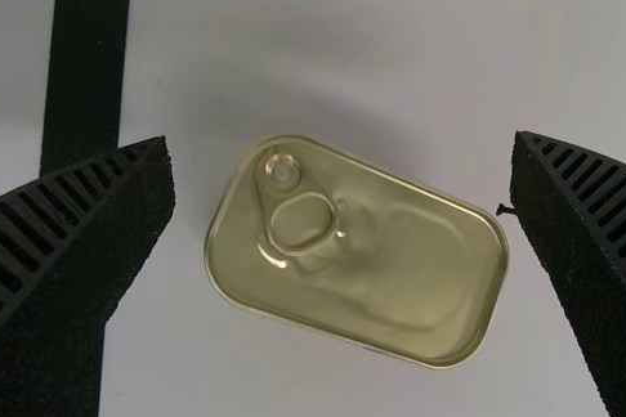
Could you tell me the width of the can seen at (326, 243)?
approximately 6.9 centimetres

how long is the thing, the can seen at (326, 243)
approximately 12.7 centimetres

